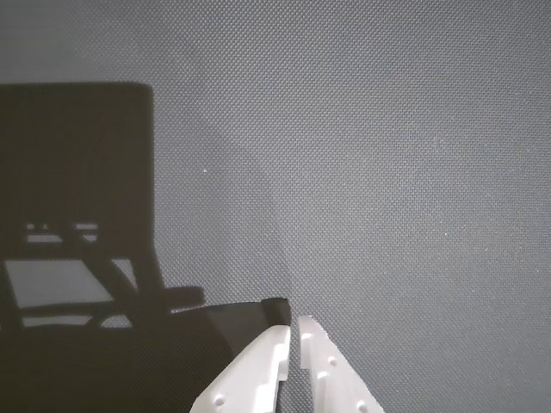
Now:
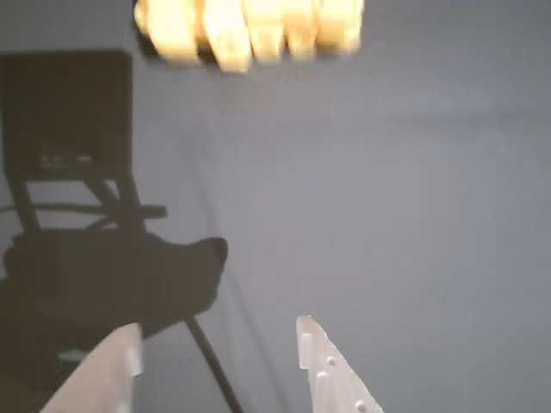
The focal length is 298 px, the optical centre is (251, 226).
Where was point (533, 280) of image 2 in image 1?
out of view
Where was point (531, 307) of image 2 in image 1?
out of view
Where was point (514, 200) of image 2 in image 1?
out of view
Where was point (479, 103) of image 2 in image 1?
out of view
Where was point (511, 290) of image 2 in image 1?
out of view
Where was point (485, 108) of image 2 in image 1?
out of view
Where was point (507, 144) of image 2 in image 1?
out of view
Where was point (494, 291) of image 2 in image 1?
out of view
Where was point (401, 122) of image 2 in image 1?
out of view
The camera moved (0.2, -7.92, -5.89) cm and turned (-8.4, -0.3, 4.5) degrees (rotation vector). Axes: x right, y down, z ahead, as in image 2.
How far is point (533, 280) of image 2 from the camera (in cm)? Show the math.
In image 1: out of view, so can't triangulate
Estimated depth ≈ 16.5 cm
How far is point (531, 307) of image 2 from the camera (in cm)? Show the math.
In image 1: out of view, so can't triangulate
Estimated depth ≈ 16.8 cm
